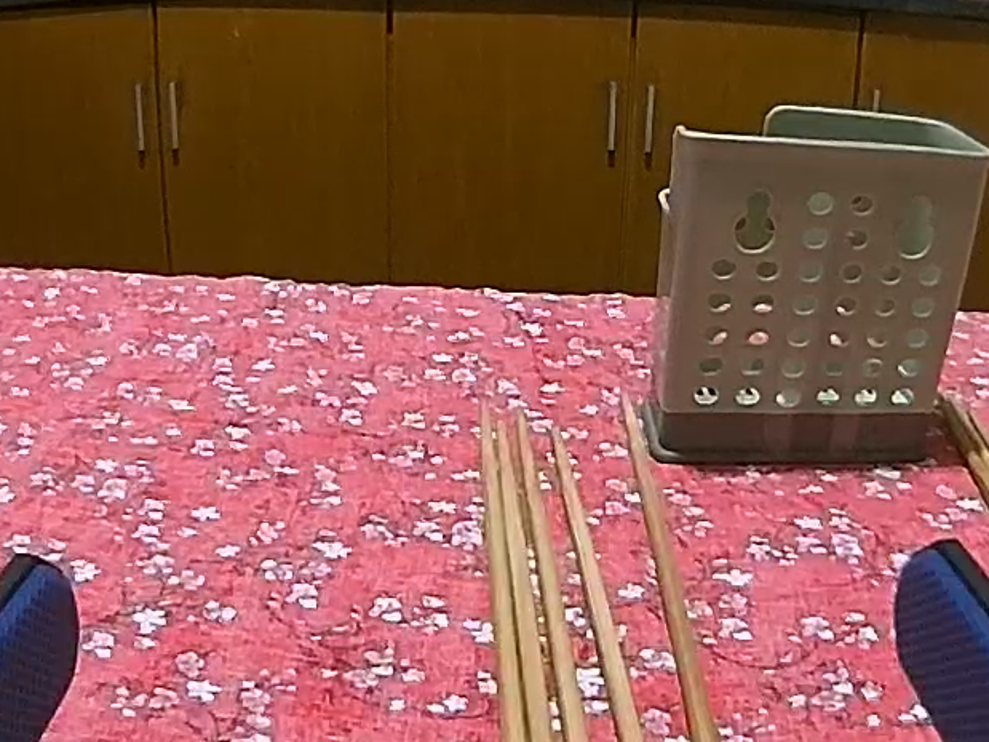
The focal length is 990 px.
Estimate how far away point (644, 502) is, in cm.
38.1
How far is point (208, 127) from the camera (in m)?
1.54
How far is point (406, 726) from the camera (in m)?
0.27
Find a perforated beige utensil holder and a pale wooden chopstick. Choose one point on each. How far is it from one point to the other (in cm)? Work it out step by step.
Perforated beige utensil holder: pixel (814, 250), depth ≈ 37.8 cm
Pale wooden chopstick: pixel (591, 574), depth ≈ 33.4 cm
Difference across the image ≈ 14.8 cm
Depth difference = 37.8 - 33.4 = 4.4 cm
Total distance = √(difference across the image² + depth difference²) = √(14.8² + 4.4²) = 15.4 cm
